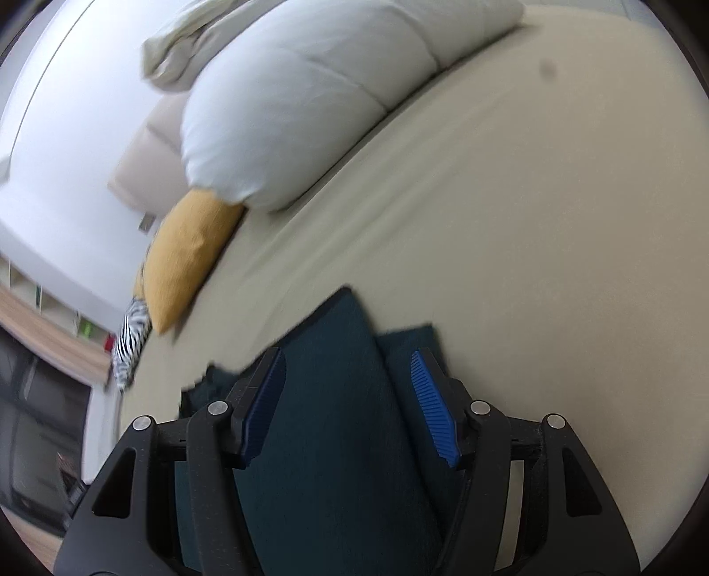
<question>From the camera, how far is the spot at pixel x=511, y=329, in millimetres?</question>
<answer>134 mm</answer>
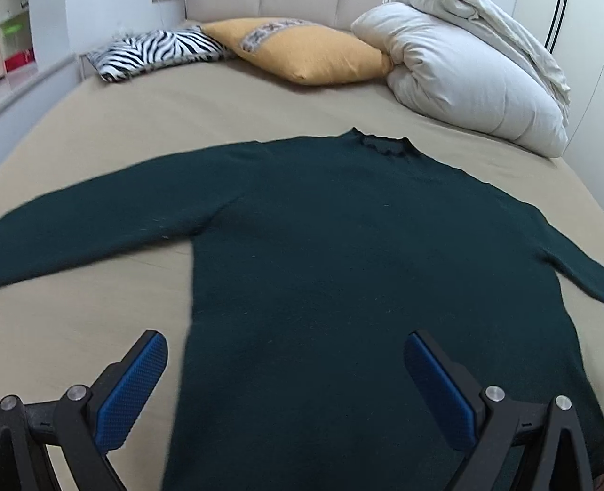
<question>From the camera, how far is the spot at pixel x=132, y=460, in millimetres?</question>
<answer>121 mm</answer>
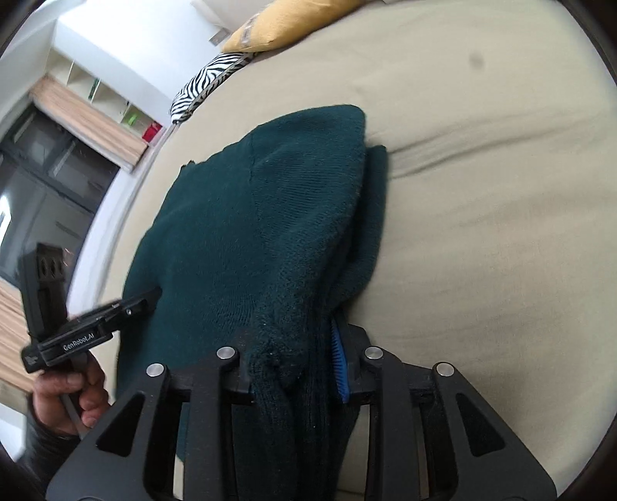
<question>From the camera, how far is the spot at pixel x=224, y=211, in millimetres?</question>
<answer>152 mm</answer>
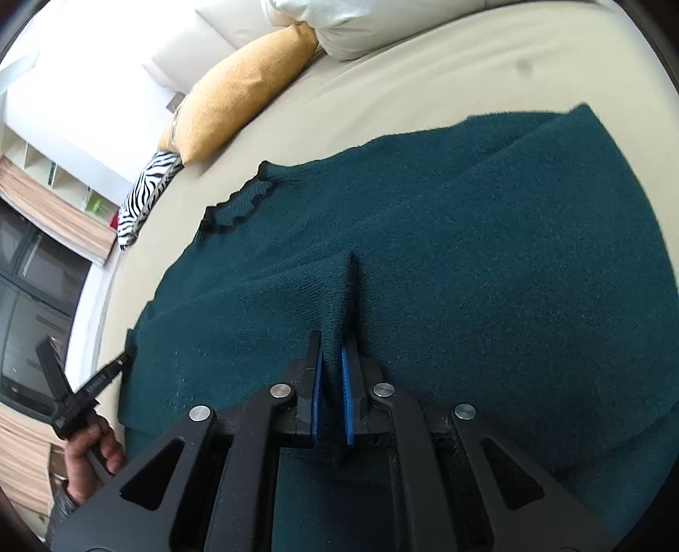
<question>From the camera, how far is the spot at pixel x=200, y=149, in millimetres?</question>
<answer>456 mm</answer>
